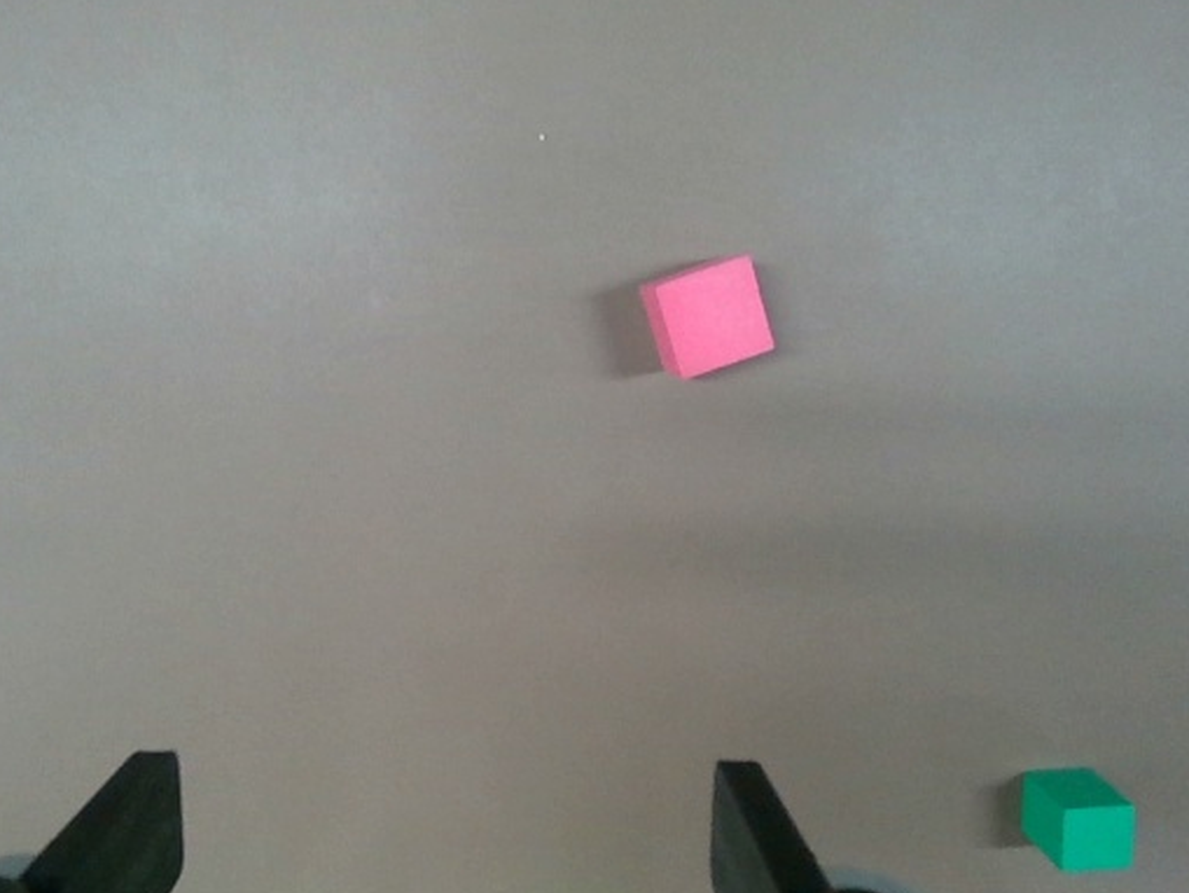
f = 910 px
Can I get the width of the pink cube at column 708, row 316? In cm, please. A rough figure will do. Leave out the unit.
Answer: 6
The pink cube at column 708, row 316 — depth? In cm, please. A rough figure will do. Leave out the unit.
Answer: 54
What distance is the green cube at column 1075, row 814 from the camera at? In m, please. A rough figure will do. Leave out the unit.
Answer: 0.62
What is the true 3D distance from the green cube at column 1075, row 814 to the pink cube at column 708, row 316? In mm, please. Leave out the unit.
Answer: 437
